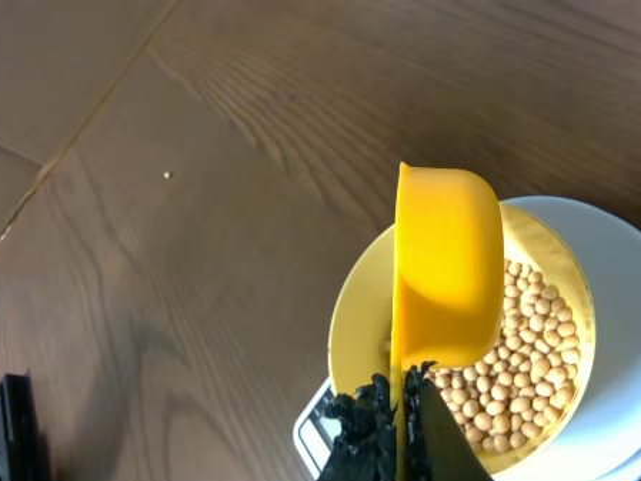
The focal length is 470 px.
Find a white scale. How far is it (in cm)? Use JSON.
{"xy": [623, 430], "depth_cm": 18.6}
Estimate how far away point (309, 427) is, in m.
0.290
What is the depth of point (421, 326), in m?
0.128
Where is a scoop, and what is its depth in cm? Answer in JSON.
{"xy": [448, 247], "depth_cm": 13.1}
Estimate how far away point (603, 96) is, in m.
0.287
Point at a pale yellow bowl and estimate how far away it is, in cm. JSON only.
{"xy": [534, 244], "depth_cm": 20.4}
